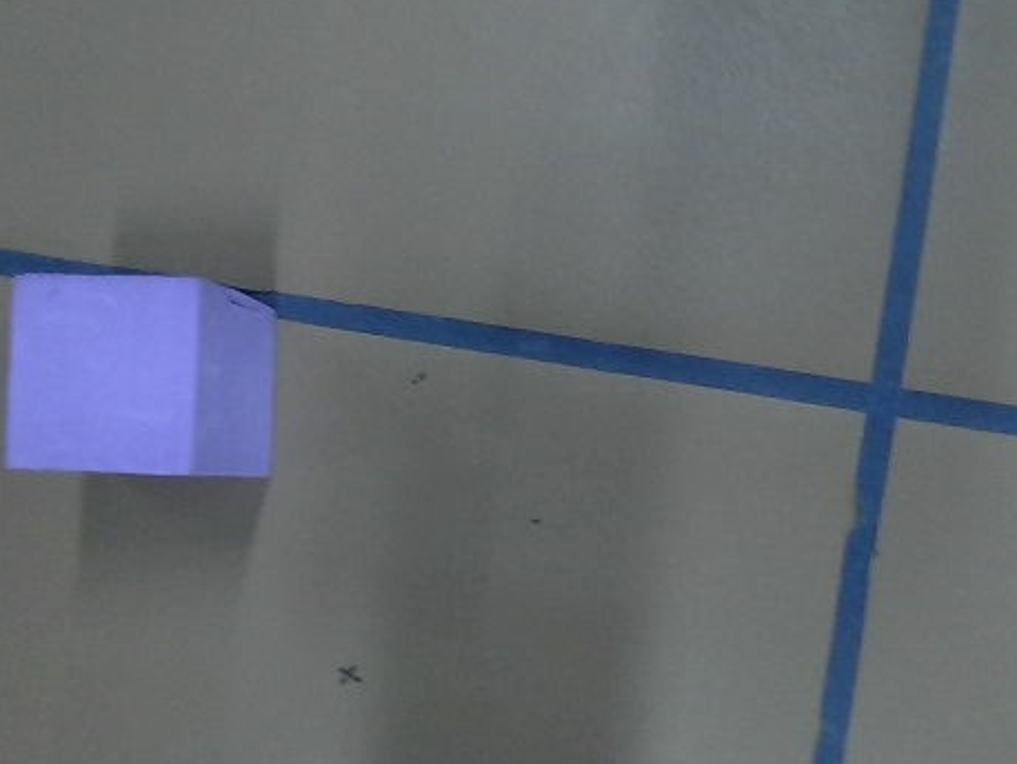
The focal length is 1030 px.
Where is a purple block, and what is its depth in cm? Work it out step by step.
Pixel: (143, 374)
Edges: (10, 371), (272, 378)
Size in the image = sqrt((272 - 10)^2 + (378 - 371)^2) = 262 px
True size ≈ 8.1 cm
Depth = focal length * true size / size in the image = 1030 * 8.1 / 262 = 31.8 cm
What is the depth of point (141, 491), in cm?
36.8
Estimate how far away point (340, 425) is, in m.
0.363
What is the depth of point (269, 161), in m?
0.370
